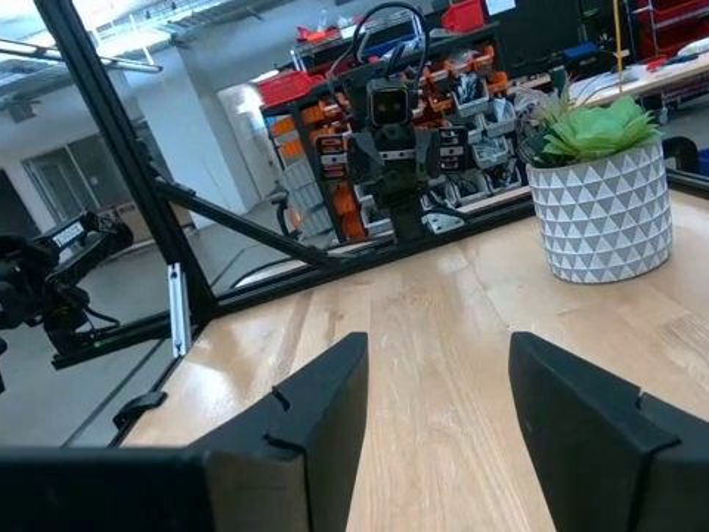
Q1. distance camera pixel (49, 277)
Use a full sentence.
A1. From the lens, pixel (49, 277) is about 806 mm away.

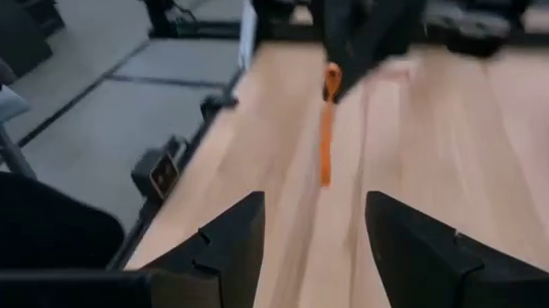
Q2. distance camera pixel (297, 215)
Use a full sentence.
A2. From the lens, pixel (297, 215) is about 374 mm away.

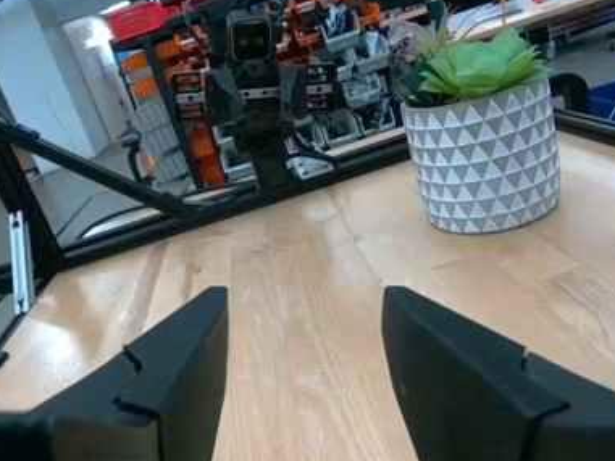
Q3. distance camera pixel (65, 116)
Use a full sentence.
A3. From the lens, pixel (65, 116) is about 5295 mm away.

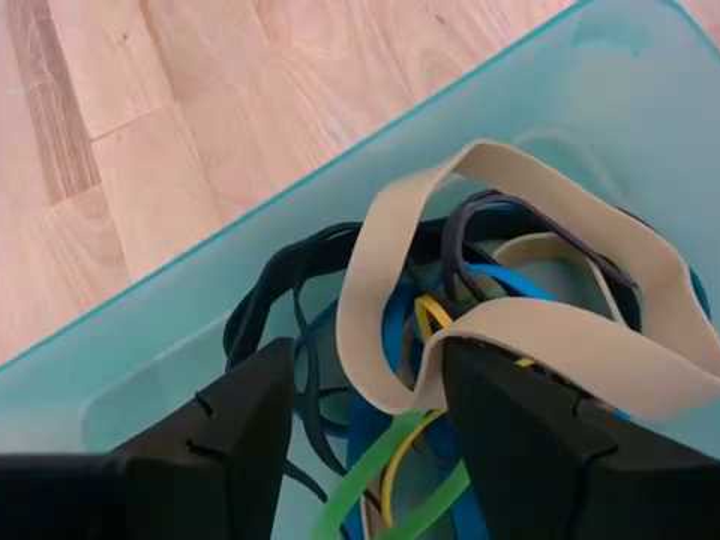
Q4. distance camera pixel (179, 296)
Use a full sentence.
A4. From the lens, pixel (179, 296) is about 200 mm away.

